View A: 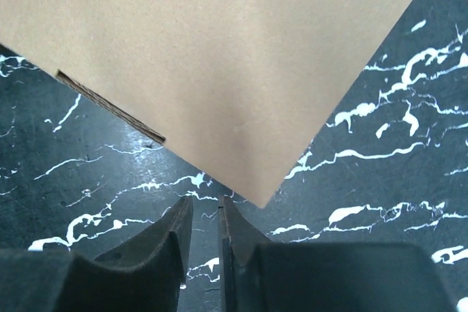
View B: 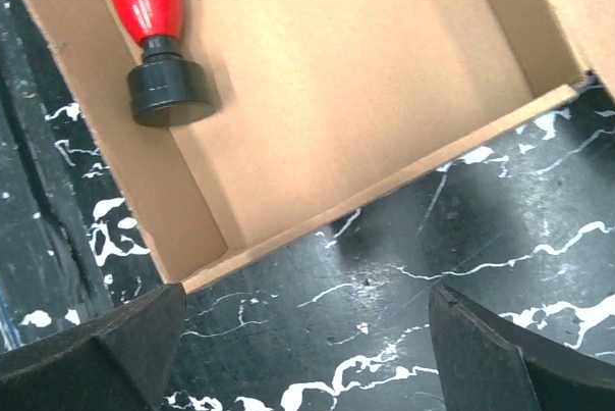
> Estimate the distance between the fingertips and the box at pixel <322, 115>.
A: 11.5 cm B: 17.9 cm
A
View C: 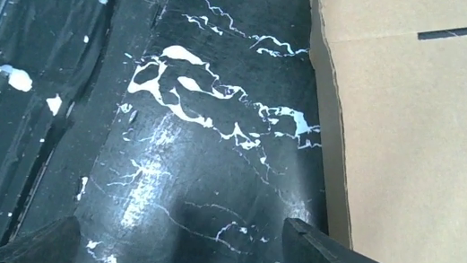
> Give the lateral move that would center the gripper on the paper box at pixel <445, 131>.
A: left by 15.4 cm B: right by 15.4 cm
B
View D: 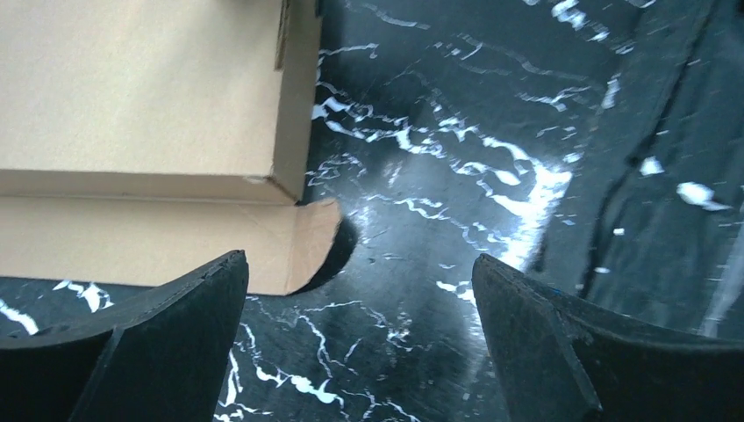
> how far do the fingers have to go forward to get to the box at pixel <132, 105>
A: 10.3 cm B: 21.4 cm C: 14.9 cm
A
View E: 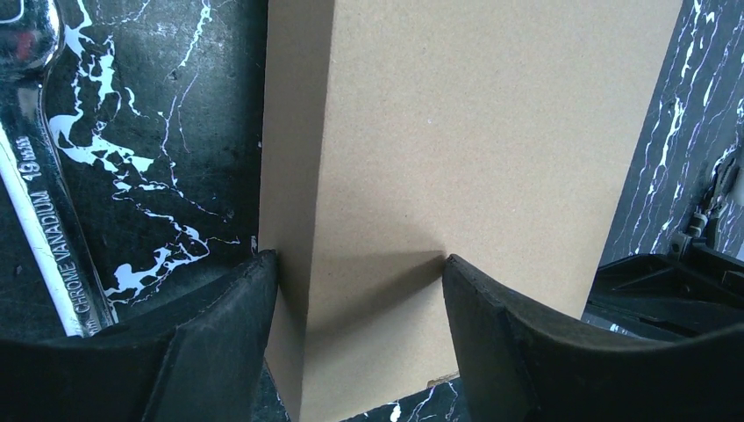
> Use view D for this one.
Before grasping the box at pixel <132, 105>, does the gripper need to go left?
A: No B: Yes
B
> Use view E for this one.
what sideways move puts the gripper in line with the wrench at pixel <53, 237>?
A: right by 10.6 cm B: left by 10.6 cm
B
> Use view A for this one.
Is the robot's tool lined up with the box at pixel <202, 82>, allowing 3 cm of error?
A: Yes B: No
B
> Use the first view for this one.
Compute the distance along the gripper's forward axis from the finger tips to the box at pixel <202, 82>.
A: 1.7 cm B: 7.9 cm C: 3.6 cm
C
